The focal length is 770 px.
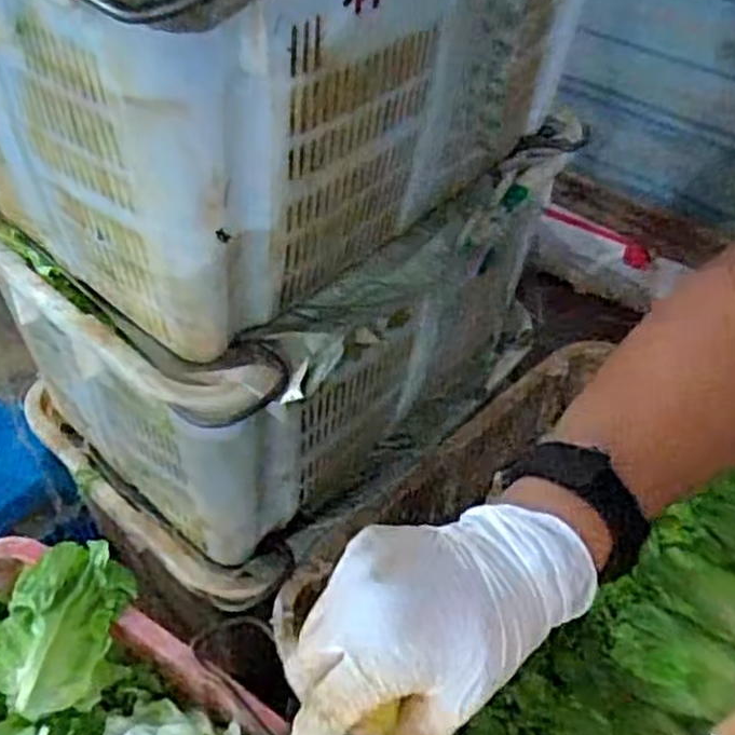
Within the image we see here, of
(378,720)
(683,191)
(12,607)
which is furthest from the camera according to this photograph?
(683,191)

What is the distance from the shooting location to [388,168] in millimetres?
683

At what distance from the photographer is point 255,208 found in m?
0.571

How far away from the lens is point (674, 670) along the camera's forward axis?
0.988 m

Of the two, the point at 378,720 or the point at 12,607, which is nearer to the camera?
the point at 378,720

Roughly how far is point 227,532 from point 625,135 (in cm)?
82.4

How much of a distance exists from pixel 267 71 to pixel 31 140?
21.8 cm

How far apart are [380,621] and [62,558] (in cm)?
64.2

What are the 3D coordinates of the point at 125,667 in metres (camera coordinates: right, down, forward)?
(-0.267, 0.328, 0.846)

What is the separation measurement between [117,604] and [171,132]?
553 millimetres

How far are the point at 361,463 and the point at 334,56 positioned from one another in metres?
0.556

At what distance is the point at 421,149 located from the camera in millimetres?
713

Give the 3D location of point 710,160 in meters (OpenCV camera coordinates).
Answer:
(0.514, -0.315, 1.190)

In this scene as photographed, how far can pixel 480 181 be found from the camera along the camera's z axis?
32.20 inches

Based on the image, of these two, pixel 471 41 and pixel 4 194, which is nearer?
pixel 471 41

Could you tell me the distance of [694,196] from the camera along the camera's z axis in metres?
1.236

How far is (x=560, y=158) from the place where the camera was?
0.903 meters

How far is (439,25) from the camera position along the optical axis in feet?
2.004

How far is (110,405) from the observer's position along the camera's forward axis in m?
0.774

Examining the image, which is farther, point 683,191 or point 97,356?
point 683,191

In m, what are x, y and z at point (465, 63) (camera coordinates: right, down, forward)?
(0.084, -0.264, 0.657)

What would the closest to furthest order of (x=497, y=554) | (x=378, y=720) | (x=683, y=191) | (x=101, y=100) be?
(x=378, y=720), (x=497, y=554), (x=101, y=100), (x=683, y=191)

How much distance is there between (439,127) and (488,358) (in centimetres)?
47.4
